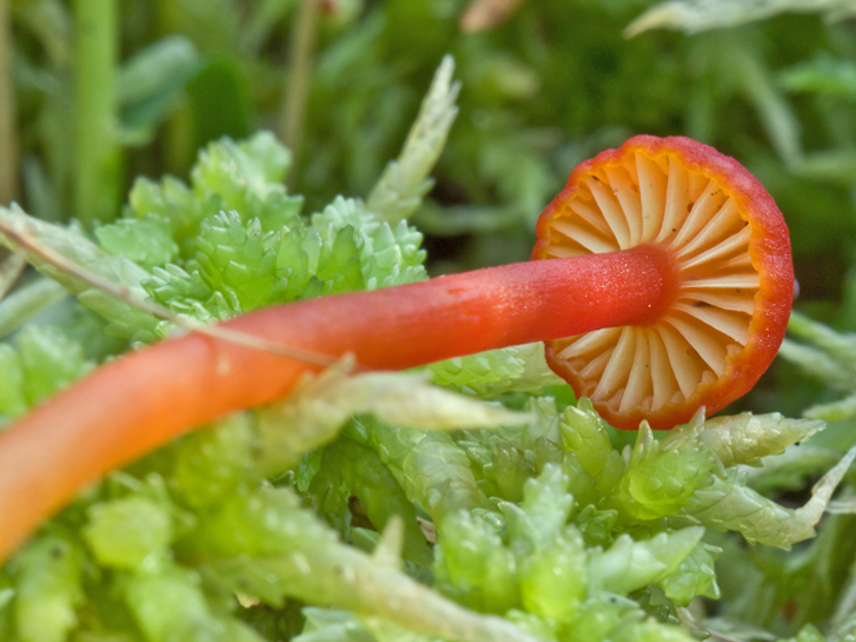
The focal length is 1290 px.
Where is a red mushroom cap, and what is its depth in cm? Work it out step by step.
Location: (704, 290)
Endpoints: (668, 138), (679, 423)
Apparent size = √((679 - 668)² + (423 - 138)²) = 285 px
Physical size ≈ 1.2 cm
Depth = focal length · physical size / apparent size = 1290 · 1.2 / 285 = 5.4 cm
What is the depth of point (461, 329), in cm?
5.0
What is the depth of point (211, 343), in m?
0.04
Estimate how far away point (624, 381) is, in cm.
5.8
